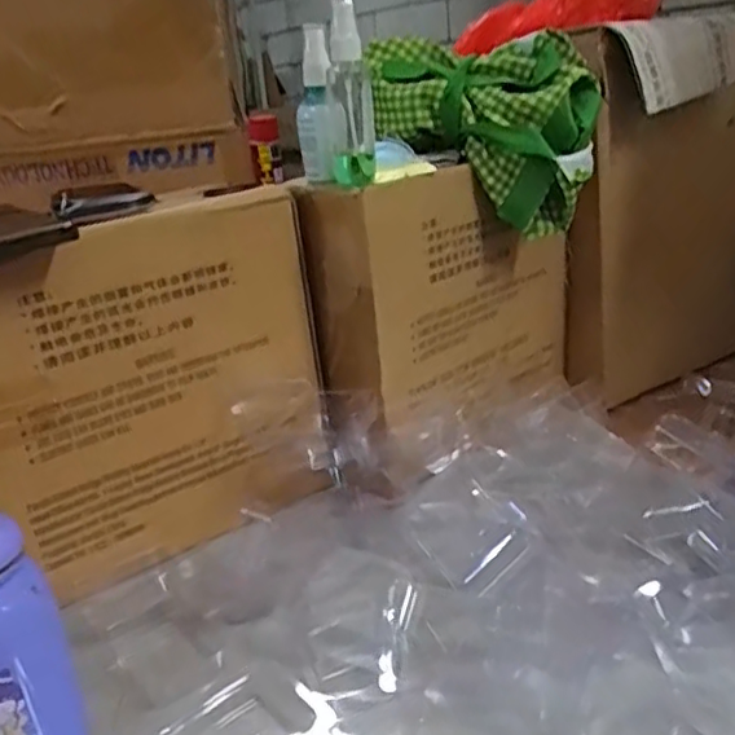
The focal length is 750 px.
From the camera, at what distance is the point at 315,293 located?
640 millimetres

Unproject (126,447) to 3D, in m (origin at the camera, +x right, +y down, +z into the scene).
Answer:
(-0.185, 0.061, 0.579)

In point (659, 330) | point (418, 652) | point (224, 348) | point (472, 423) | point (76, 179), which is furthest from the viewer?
point (659, 330)

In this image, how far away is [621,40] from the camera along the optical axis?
2.258ft

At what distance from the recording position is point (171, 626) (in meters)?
0.54

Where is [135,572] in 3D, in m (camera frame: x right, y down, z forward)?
(-0.187, 0.165, 0.608)

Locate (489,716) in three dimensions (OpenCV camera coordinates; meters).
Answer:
(0.071, 0.201, 0.435)

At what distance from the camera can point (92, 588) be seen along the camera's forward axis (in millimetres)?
592

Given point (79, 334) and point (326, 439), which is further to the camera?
point (326, 439)

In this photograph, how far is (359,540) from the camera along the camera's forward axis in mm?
615

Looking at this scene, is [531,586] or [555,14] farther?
[555,14]

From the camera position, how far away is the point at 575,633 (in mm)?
479

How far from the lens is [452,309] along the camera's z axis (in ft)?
2.23

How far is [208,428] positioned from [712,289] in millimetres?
630

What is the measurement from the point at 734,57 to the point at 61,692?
33.16 inches

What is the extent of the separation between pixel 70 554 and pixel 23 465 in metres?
0.08

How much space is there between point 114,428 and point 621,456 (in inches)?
15.45

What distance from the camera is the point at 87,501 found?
0.57 metres

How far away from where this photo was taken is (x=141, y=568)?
2.006 ft

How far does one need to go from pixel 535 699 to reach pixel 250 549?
24.1 centimetres

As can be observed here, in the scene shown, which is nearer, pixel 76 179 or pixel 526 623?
pixel 526 623

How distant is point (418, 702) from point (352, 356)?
11.08 inches

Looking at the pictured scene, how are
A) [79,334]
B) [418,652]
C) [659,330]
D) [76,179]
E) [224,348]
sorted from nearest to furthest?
[418,652]
[79,334]
[224,348]
[76,179]
[659,330]
